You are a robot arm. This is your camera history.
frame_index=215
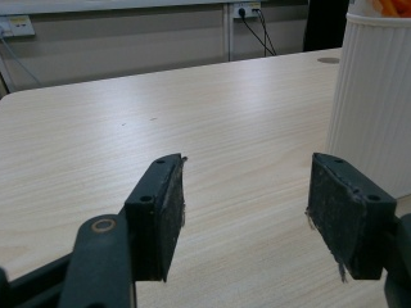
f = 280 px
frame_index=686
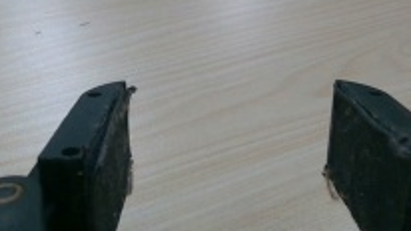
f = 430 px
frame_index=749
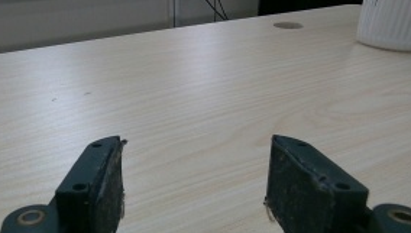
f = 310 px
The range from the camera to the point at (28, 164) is 0.20 m.
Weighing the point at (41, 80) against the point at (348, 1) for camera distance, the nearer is the point at (41, 80).
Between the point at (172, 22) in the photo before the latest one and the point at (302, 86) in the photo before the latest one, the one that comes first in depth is the point at (302, 86) in the photo before the latest one.
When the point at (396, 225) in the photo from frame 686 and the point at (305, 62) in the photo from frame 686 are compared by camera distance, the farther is the point at (305, 62) in the photo from frame 686.
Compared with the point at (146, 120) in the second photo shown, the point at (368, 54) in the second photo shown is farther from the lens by 0.06 m.
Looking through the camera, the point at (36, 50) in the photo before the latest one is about 0.28 m away.
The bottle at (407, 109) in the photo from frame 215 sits 0.15 m from the camera.
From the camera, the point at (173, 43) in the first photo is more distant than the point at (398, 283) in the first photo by 1.47 m.
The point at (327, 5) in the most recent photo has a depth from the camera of 1.54 m.
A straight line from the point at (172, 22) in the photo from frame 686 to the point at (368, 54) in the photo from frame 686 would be 0.14 m long.
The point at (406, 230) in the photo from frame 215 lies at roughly 0.06 m from the camera.
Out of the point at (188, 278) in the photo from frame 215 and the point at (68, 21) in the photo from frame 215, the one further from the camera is the point at (68, 21) in the photo from frame 215.
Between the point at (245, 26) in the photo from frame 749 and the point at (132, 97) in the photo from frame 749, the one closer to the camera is the point at (132, 97) in the photo from frame 749.
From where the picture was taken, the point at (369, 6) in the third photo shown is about 0.44 m away.
